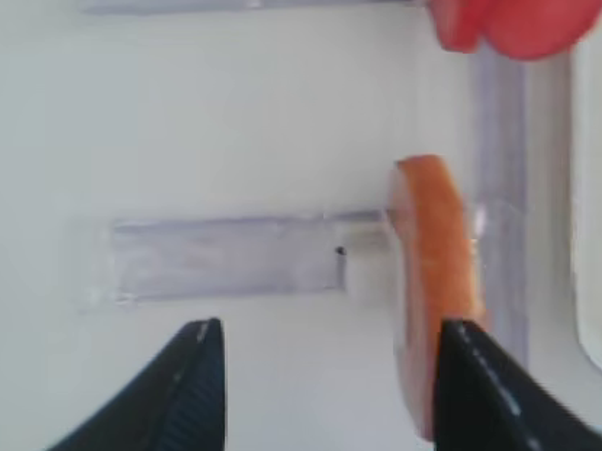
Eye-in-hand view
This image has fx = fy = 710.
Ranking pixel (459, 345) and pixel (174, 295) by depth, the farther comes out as pixel (174, 295).
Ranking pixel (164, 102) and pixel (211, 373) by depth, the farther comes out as pixel (164, 102).
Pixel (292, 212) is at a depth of 291 mm.
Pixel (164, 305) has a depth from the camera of 302 mm.
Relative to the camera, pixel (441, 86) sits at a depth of 279 mm.
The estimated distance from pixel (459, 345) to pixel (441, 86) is 192 mm.
